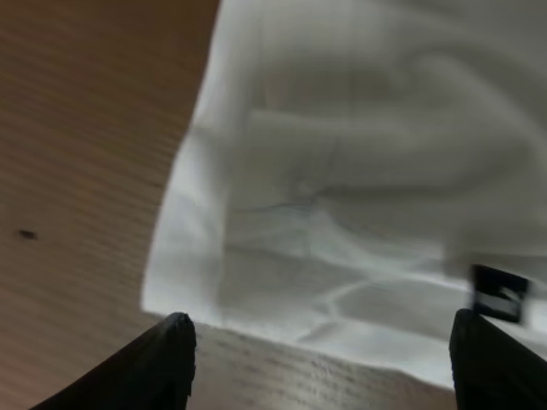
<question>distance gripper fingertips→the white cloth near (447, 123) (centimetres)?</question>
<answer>about 7.3 cm</answer>
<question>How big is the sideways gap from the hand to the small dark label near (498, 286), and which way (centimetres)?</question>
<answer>right 6.0 cm</answer>
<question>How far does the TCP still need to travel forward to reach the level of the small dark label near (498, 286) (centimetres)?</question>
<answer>about 3.0 cm</answer>
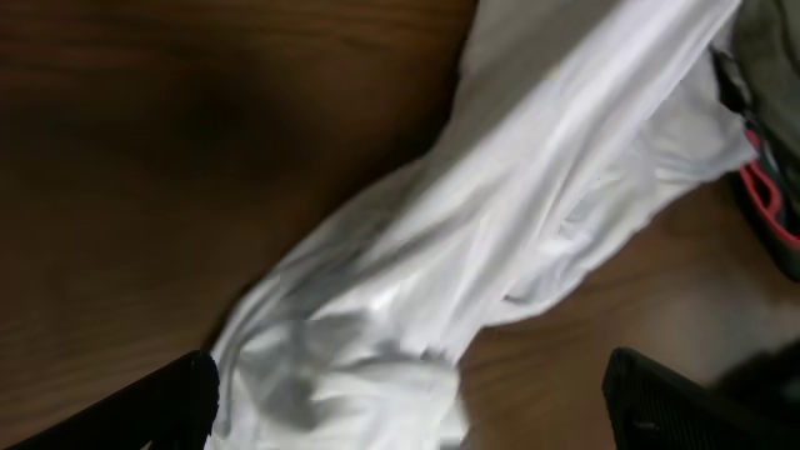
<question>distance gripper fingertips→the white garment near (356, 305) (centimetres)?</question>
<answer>about 16.4 cm</answer>
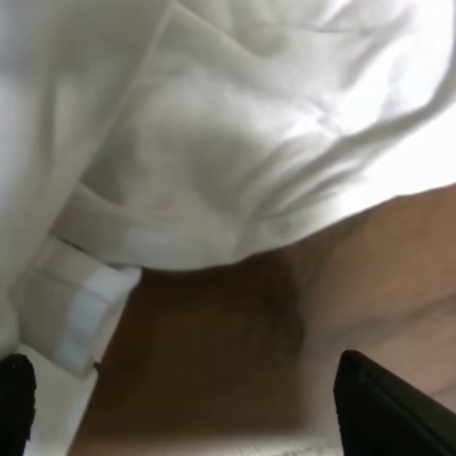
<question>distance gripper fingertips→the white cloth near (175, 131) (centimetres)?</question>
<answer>about 6.3 cm</answer>
